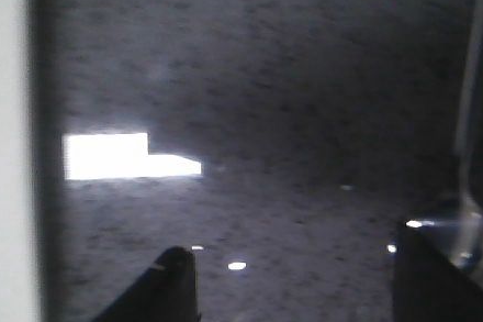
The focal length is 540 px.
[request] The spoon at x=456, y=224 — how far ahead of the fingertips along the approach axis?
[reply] 0.069 m
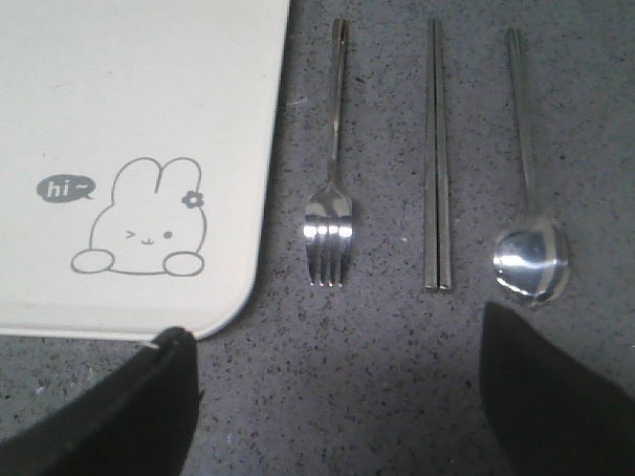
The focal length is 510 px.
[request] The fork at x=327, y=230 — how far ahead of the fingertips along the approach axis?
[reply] 0.153 m
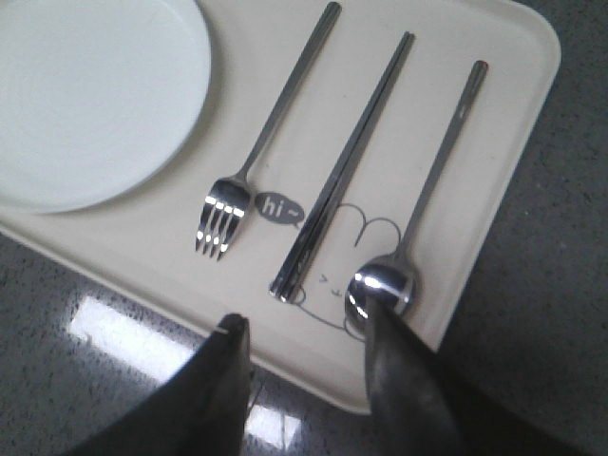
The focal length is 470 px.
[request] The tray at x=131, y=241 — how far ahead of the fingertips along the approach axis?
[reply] 0.157 m
